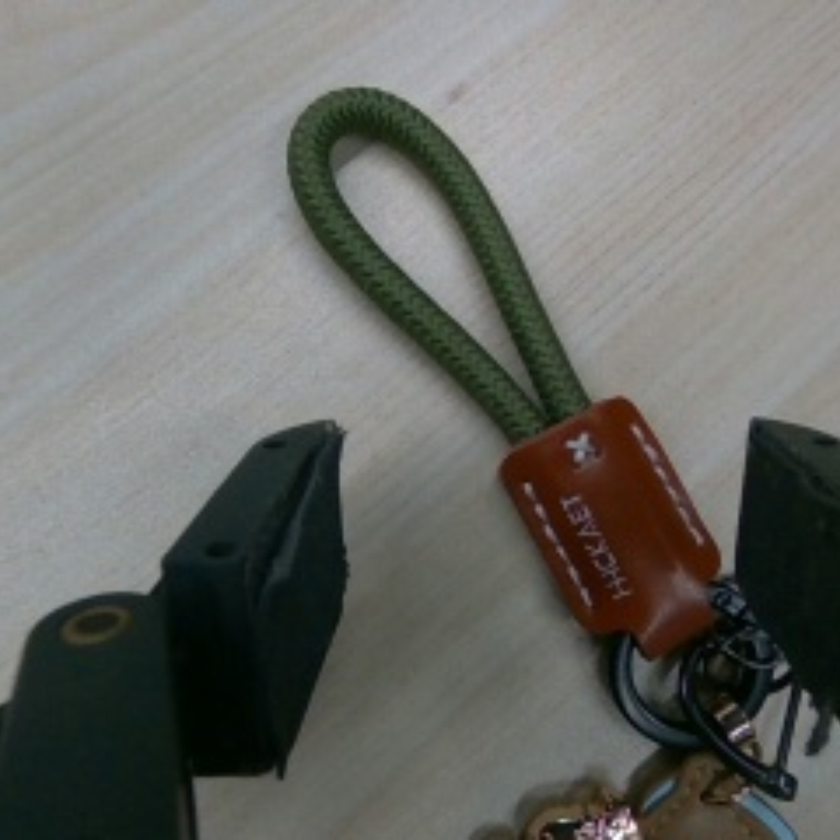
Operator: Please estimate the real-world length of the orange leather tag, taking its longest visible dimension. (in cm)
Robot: 3.9 centimeters
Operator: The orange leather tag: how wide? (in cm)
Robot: 2.4 centimeters
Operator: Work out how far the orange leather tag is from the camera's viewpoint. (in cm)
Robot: 11.7 centimeters
